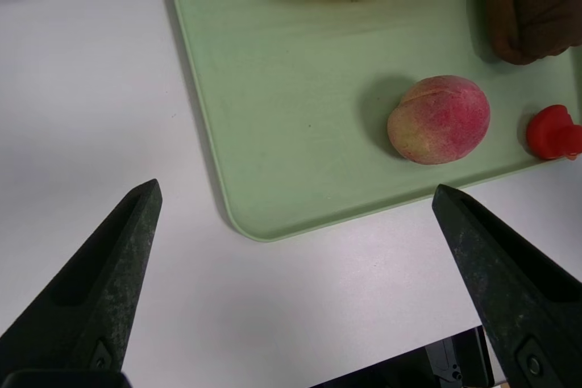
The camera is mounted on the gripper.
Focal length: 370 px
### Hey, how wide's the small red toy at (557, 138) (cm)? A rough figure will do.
5cm.

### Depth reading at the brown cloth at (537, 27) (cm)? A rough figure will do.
31cm.

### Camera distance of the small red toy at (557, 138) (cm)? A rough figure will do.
34cm.

